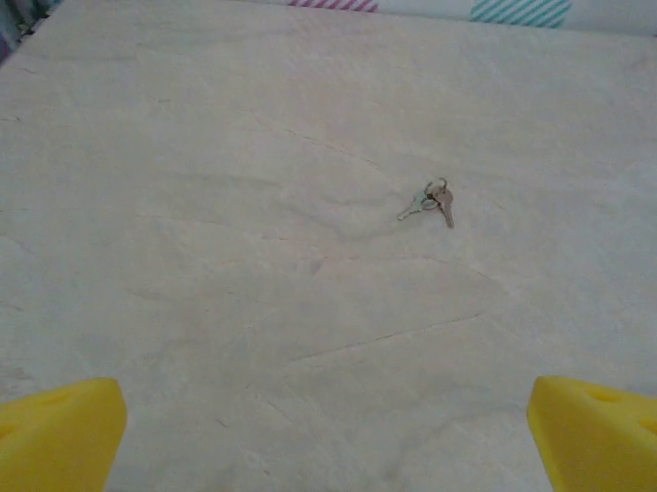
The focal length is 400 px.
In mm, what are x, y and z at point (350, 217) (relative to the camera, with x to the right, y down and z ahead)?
(16, -17, 238)

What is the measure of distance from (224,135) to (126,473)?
0.662 feet

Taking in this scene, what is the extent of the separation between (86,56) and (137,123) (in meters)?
0.100

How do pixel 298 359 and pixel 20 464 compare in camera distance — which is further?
pixel 298 359

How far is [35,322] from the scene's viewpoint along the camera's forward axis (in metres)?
0.193

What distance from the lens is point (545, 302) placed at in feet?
0.693

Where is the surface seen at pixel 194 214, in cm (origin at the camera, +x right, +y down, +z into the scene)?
(-7.5, -1.9, 23.4)

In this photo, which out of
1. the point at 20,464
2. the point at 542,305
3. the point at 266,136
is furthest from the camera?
the point at 266,136

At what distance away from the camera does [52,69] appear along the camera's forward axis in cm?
30.8

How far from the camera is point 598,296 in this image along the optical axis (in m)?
0.215

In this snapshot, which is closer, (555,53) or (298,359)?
(298,359)

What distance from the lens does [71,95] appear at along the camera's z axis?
292mm

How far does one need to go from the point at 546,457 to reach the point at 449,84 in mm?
294

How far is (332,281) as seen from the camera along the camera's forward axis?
0.699 feet

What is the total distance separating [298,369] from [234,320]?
4.0cm

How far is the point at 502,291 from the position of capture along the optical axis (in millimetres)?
214

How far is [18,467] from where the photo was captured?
0.064m
